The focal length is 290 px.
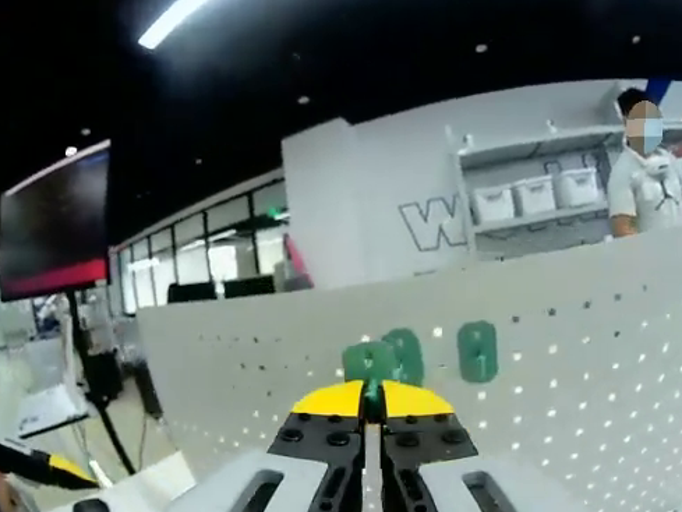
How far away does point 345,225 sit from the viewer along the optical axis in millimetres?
2799

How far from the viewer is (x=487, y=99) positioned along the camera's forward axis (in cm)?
233.7

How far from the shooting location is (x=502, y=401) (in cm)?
16.4

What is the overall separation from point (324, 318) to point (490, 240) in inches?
98.77

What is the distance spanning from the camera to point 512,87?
2.24m

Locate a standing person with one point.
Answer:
(646, 184)

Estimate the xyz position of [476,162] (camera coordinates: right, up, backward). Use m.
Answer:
(1.064, 0.743, -2.090)

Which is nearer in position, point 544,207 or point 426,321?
point 426,321

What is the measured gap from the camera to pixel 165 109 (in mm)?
2283

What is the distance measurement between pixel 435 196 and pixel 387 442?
108.77 inches

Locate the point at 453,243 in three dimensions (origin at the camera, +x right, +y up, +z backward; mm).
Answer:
(1024, 110, -2552)

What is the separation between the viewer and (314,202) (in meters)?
2.93

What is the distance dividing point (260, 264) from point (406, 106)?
2780 mm

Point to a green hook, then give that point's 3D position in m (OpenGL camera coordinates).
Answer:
[370,362], at (0.012, -0.046, -0.122)

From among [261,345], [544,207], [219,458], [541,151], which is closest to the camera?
[261,345]

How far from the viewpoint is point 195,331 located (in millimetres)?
284

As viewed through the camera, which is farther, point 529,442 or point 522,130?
point 522,130

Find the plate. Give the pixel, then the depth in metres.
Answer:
(477, 353), 0.172 metres

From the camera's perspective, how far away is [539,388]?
0.15 meters

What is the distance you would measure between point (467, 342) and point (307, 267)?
2798 millimetres

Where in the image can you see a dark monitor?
(52,235)
